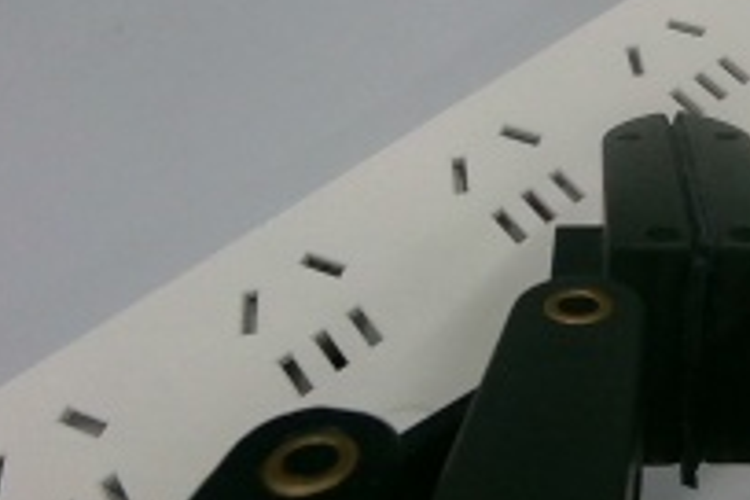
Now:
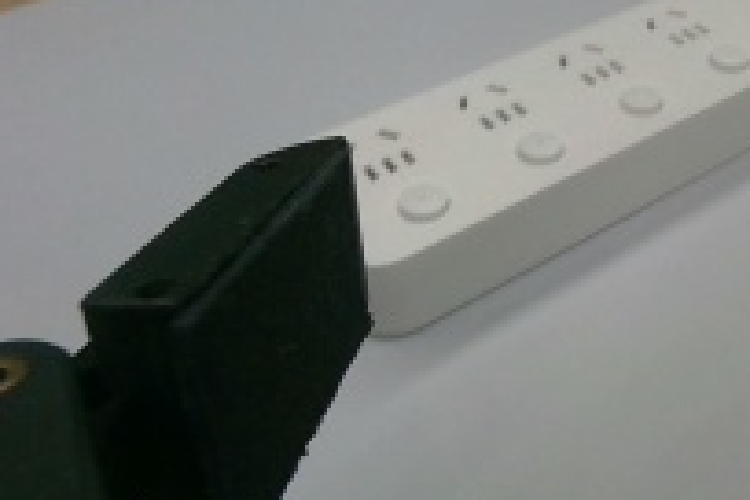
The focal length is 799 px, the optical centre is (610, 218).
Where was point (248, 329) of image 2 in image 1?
on the gripper
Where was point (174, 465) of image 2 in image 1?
on the gripper
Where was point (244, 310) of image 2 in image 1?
on the gripper
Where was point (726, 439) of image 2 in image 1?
out of view
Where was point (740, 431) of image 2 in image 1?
out of view
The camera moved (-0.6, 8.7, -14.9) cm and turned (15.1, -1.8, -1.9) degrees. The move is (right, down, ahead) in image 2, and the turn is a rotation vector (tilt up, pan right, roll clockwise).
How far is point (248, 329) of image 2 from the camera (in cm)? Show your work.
Match in image 1: it moves with the camera, so can't triangulate
Depth by eye ≈ 7.6 cm
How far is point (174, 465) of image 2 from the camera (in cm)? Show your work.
Match in image 1: it moves with the camera, so can't triangulate
Depth by eye ≈ 7.1 cm
